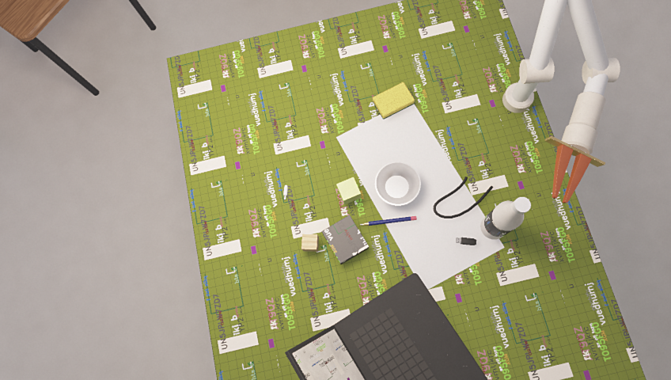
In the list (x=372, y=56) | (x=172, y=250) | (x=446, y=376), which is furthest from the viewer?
(x=172, y=250)

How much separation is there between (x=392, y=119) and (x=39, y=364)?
63.78 inches

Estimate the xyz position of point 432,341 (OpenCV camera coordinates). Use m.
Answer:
(0.215, 0.336, 1.097)

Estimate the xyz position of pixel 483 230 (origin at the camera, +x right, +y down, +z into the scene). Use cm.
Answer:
(34.4, 9.4, 114.5)

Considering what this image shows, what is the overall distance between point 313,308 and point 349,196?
0.272 m

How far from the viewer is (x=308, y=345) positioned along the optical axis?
996mm

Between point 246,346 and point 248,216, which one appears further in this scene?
point 248,216

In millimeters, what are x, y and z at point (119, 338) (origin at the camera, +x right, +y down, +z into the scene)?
(-810, 558, 1857)

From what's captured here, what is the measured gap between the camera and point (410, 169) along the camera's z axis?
3.891 ft

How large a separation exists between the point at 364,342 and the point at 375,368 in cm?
6.0

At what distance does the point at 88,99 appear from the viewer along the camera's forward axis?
2.128 m

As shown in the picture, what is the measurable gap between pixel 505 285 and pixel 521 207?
0.267 metres

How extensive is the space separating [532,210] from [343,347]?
1.789 ft

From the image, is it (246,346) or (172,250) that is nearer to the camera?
(246,346)

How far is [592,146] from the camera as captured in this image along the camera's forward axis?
1.024 m

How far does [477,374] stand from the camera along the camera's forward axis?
3.522 ft

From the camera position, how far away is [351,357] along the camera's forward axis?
1.095 metres

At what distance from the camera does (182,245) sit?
193.4 centimetres

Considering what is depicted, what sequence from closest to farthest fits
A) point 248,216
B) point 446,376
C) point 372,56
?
point 446,376 → point 248,216 → point 372,56

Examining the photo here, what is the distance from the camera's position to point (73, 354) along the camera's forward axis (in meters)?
1.854

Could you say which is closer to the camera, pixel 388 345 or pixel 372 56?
pixel 388 345

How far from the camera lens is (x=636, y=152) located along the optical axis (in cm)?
191.1

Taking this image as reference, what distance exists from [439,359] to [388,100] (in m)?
0.623
